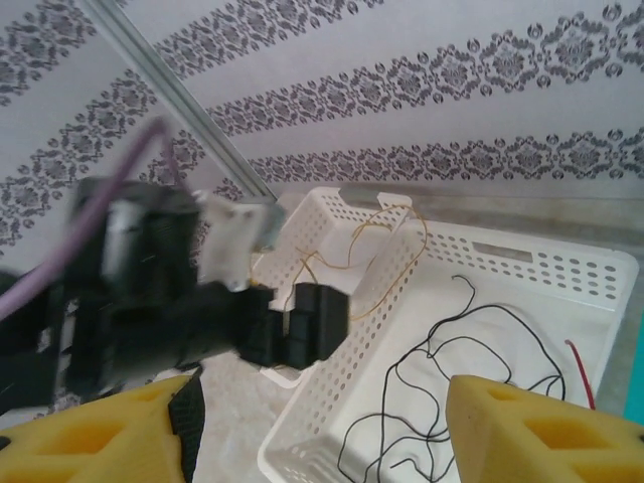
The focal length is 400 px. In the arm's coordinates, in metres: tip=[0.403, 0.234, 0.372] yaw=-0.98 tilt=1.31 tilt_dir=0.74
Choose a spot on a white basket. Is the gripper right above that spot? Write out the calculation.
White basket: at (569, 289)
Going straight down, the gripper lands: below the image
Offset right in the image ~ 0.115 m
Offset up in the image ~ 0.227 m
Image right, in the arm's axes = (cos(yaw), sin(yaw)) = (cos(-0.98), sin(-0.98)) = (0.557, -0.830)
Image up, in the arm's axes = (-sin(yaw), cos(yaw)) = (0.830, 0.557)
Move = offset right * image right + offset up * image up = 0.115 * (0.557, -0.830) + 0.227 * (0.830, 0.557) = (0.252, 0.031) m
New position = tip + move = (0.403, 0.234) + (0.252, 0.031) = (0.655, 0.265) m
Distance to move = sqrt(0.252**2 + 0.031**2) = 0.254 m
Lined up (within 0.02 m)? 0.254 >= 0.02, so no
